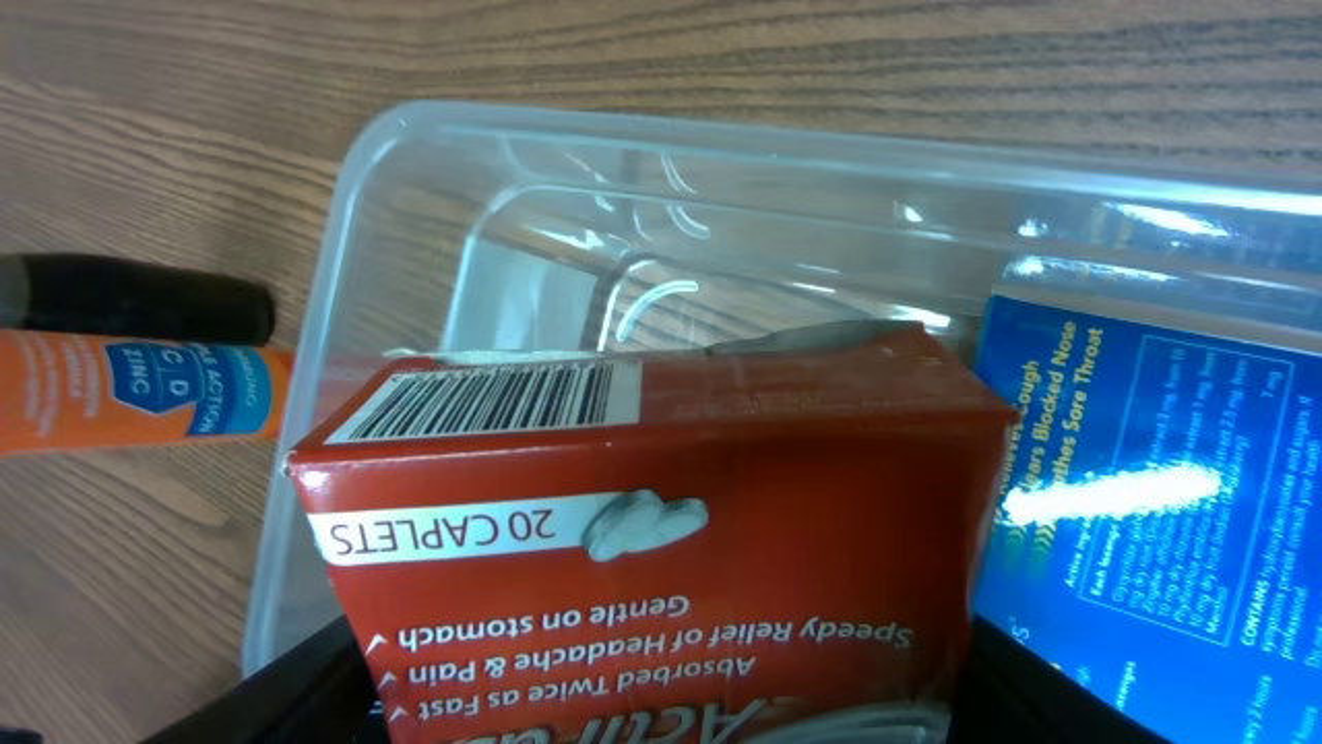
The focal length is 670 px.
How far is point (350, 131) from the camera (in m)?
0.281
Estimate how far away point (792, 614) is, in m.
0.064
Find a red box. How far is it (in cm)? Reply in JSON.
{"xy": [668, 569], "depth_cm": 6.1}
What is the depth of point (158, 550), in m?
0.323
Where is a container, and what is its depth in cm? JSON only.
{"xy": [540, 228], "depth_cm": 24.0}
